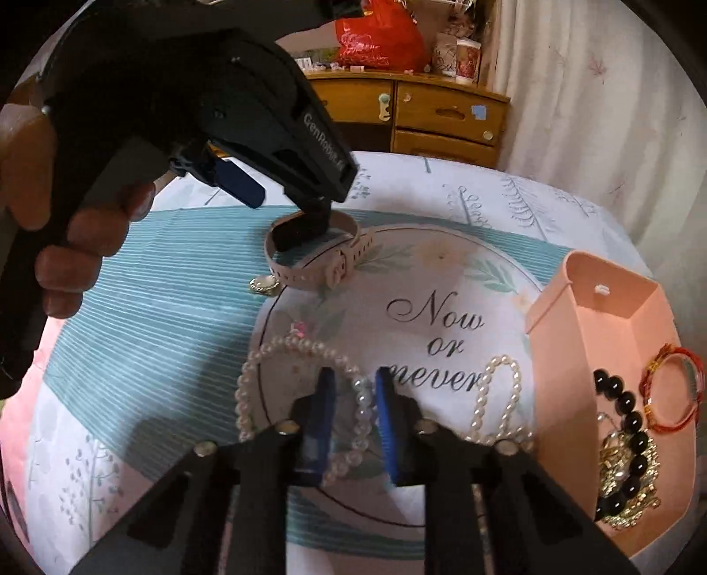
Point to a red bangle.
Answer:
(672,389)

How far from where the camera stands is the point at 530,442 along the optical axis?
0.105m

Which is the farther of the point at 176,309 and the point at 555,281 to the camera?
the point at 176,309

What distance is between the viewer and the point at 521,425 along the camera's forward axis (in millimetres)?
111

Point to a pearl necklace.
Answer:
(481,400)

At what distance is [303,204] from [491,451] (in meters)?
0.152

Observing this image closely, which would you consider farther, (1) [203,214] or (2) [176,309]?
(1) [203,214]

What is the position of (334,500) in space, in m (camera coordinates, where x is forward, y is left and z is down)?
(0.096, 0.009, 0.086)

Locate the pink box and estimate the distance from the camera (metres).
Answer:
(570,363), 0.095 metres

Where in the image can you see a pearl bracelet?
[272,349]

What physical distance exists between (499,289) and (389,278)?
0.077 metres

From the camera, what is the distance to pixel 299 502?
9.5 centimetres

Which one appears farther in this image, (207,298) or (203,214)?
(203,214)

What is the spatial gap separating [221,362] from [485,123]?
0.885m

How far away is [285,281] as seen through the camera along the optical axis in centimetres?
16.4

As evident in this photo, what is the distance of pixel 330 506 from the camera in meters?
0.094

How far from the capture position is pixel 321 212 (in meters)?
0.169

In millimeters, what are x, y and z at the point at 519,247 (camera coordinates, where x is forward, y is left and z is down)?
(193, -138, -48)

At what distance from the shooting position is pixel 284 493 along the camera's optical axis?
53 millimetres

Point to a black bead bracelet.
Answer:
[628,425]

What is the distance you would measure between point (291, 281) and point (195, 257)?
0.320 feet

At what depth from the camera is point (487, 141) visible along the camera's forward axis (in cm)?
65.7

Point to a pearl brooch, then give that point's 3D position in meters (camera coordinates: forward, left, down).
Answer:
[265,284], at (0.164, 0.056, -0.013)
